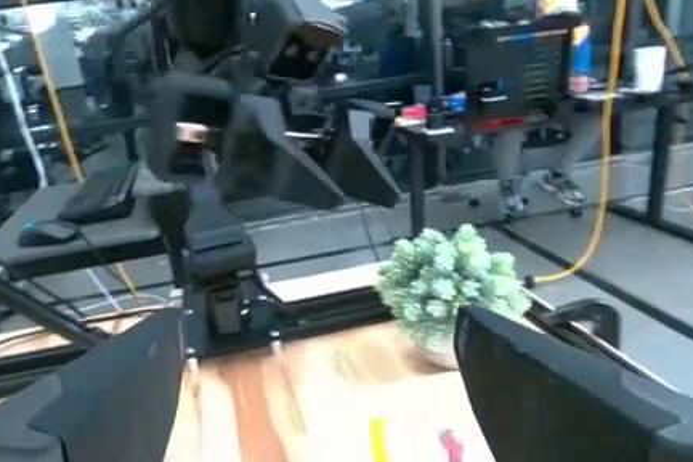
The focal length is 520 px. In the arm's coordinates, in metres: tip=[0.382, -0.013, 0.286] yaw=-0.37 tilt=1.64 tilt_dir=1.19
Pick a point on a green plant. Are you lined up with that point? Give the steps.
Green plant: pixel (443, 275)
Going straight down, the gripper lands: below the image
Offset right in the image ~ 0.139 m
Offset up in the image ~ 0.389 m
Image right, in the arm's axes = (cos(yaw), sin(yaw)) = (cos(-0.37), sin(-0.37)) = (0.932, -0.362)
Image up, in the arm's axes = (-sin(yaw), cos(yaw)) = (0.362, 0.932)
Move = offset right * image right + offset up * image up = 0.139 * (0.932, -0.362) + 0.389 * (0.362, 0.932) = (0.270, 0.312) m
Target = tip + move = (0.382, -0.013) + (0.270, 0.312) = (0.652, 0.299) m
Length of the move = sqrt(0.270**2 + 0.312**2) = 0.413 m
Lined up (within 0.02 m)? 0.413 >= 0.02, so no
